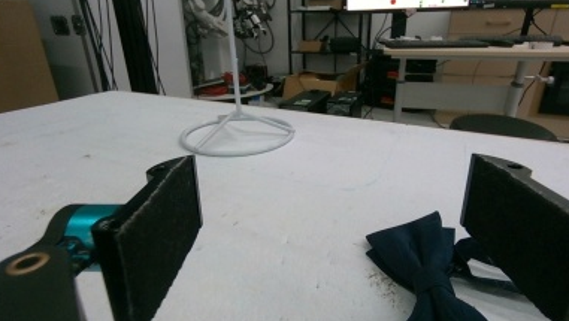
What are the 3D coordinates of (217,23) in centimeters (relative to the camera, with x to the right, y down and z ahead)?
(-58.6, -120.7, 286.1)

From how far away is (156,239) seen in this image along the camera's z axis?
7.4 cm

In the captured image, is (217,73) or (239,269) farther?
(217,73)

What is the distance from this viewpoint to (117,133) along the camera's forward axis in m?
0.428

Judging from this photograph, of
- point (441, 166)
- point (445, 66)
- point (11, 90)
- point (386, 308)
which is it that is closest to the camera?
point (386, 308)

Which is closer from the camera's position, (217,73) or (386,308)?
(386,308)

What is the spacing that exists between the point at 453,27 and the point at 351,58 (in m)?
1.084

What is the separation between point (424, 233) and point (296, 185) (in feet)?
0.401

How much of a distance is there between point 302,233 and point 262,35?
11.604ft

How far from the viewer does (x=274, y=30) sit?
134.60 inches

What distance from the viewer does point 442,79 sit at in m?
2.361

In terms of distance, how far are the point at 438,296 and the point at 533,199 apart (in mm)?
84

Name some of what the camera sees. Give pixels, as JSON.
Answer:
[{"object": "bow tie", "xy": [427, 279]}]

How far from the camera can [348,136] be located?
390mm

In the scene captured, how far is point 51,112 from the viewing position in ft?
1.769

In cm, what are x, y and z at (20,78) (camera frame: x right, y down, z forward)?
(-138.6, -43.2, 174.5)

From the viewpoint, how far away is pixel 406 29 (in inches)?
112.02

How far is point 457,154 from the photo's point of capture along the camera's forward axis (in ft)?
1.089
